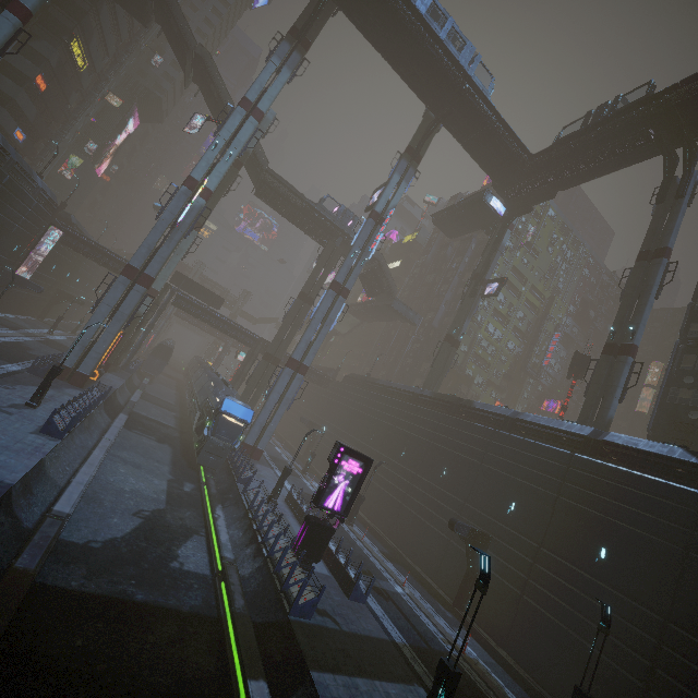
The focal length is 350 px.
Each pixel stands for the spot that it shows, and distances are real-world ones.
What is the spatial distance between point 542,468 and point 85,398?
1194 inches

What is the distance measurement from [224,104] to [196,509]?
43.9 metres

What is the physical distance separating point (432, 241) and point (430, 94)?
129 feet

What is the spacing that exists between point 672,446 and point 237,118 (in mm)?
39402

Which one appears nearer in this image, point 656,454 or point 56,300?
point 656,454

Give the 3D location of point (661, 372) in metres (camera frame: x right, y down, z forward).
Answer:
(63.01, 4.73, 70.38)

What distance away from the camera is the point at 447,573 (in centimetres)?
2458

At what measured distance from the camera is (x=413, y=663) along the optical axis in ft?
45.6

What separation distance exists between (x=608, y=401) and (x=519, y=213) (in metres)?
27.7

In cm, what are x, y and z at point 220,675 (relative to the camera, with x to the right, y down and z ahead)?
(-380, 968, 1034)

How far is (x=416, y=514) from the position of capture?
1148 inches

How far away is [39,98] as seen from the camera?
41625mm

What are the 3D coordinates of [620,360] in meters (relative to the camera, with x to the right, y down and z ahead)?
(20.69, 0.87, 26.64)

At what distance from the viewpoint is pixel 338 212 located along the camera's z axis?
4841cm

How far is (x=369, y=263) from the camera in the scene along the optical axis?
54.2 m

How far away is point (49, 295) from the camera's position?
4875 cm

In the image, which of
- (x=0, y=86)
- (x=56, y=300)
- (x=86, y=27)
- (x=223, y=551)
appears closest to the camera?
(x=223, y=551)

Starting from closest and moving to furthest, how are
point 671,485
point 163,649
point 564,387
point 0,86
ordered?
point 163,649 < point 671,485 < point 0,86 < point 564,387

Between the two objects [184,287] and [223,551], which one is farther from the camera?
[184,287]

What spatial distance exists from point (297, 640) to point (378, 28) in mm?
46009

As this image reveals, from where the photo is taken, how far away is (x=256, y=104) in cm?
3195

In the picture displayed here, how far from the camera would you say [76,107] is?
168 feet

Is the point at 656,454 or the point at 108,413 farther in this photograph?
the point at 108,413
